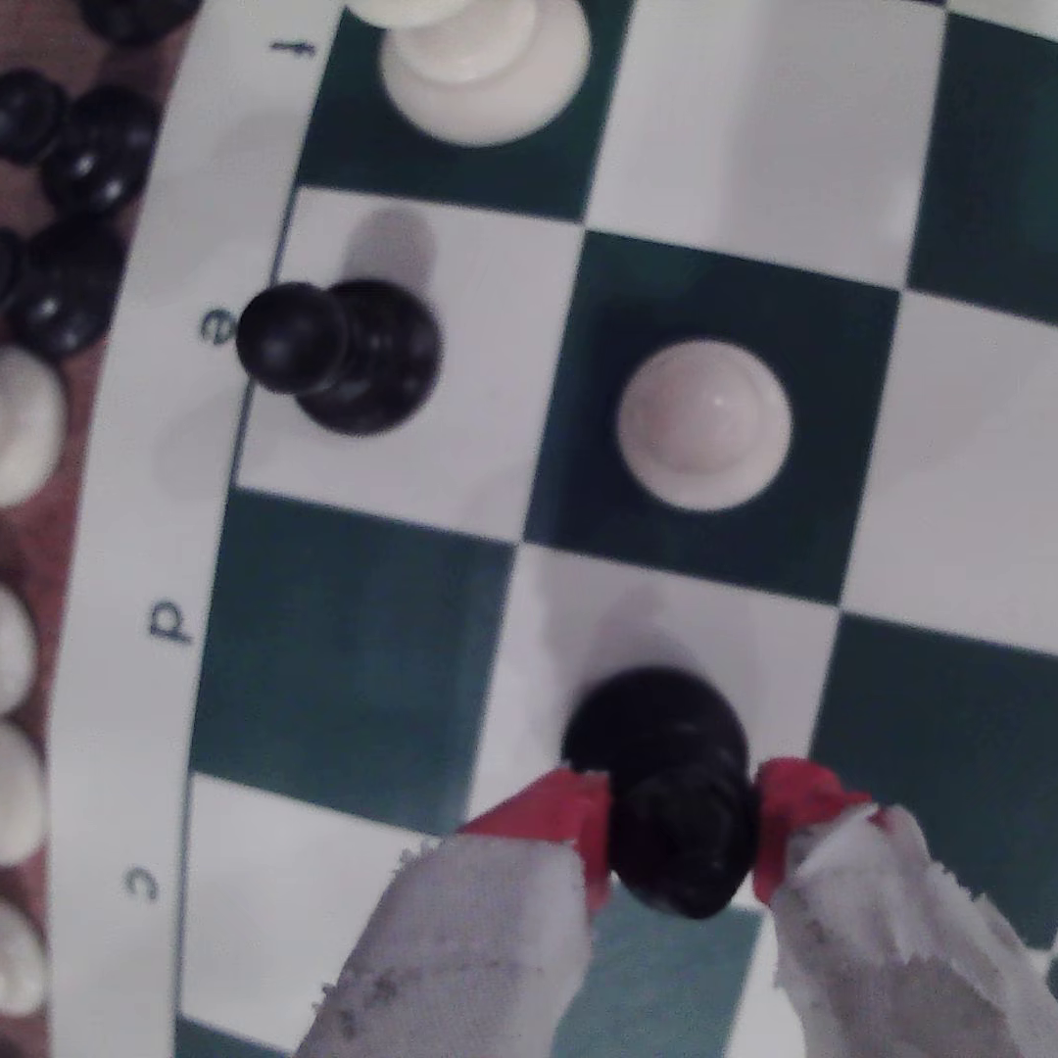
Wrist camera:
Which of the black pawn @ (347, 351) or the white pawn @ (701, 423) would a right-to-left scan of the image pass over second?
the black pawn
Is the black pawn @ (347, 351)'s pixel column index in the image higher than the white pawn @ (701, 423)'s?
no
